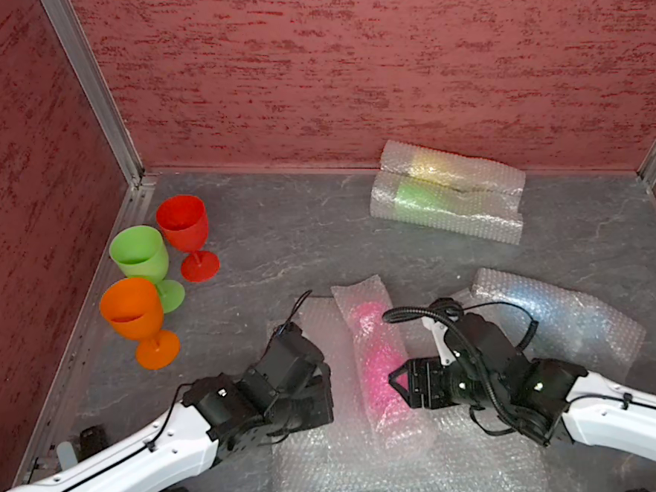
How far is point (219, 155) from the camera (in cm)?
123.9
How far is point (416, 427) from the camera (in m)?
0.783
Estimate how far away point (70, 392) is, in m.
0.930
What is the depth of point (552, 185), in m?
1.215
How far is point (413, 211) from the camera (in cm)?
107.5
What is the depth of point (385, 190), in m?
1.089
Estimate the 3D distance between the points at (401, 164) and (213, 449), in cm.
72.9
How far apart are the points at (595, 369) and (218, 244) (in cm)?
75.2
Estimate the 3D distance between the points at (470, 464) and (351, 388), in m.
0.216
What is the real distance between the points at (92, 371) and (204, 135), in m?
0.531
